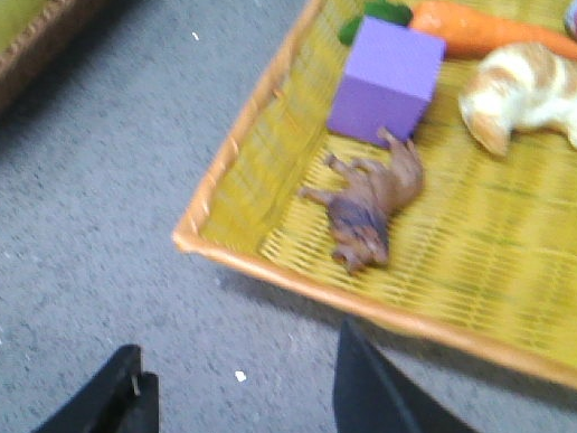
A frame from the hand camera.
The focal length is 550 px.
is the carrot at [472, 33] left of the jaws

Nope.

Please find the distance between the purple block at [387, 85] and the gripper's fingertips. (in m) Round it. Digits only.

0.30

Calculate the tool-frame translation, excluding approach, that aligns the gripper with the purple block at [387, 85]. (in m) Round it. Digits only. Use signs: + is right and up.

[0.10, 0.03]

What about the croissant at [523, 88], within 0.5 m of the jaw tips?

Yep.

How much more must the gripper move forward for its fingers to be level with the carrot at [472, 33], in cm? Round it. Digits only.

36

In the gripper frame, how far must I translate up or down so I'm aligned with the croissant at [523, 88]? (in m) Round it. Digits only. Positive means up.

0.03

